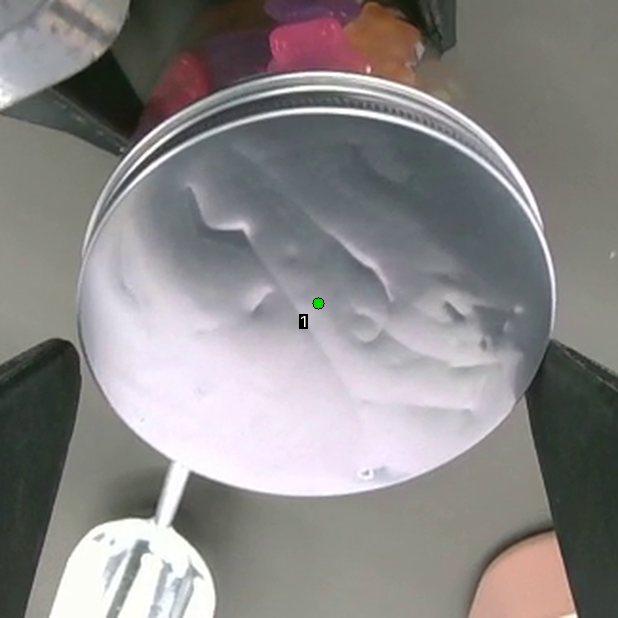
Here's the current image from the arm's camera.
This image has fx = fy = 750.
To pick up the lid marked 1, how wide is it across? 7.8 cm.
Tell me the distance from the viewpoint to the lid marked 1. 12.3 cm.
